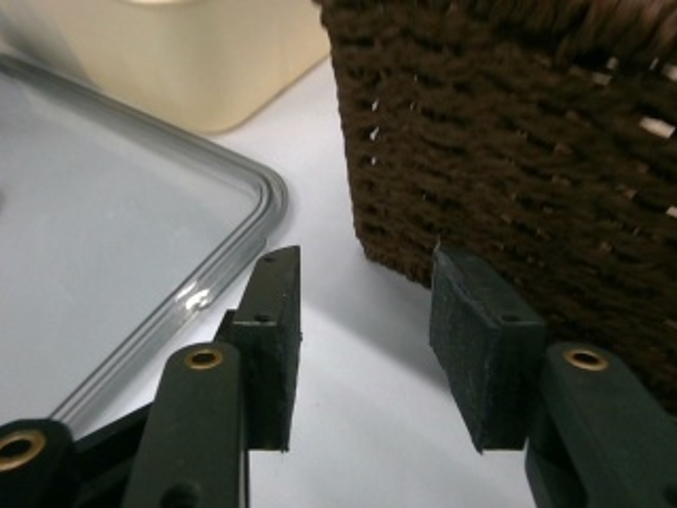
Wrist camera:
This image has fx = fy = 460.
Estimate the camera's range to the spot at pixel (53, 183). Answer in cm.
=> 23.8
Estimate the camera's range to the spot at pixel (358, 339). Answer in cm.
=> 17.1
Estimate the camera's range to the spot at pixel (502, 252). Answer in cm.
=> 14.3
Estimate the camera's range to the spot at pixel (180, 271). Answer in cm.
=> 19.5
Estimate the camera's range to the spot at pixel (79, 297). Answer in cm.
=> 19.1
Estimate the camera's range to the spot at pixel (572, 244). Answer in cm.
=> 12.5
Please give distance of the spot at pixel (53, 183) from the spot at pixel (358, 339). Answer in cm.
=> 18.5
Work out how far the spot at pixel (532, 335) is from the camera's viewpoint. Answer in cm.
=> 6.8
